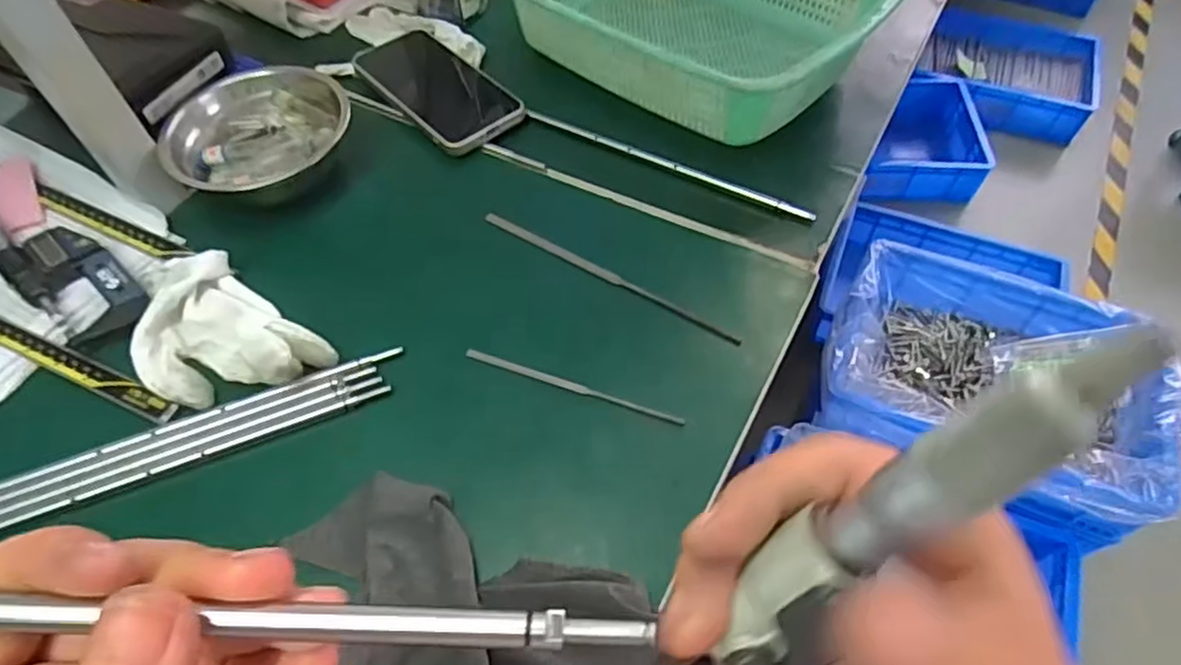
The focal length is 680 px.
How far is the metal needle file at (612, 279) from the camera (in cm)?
45.3
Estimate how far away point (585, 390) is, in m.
0.402
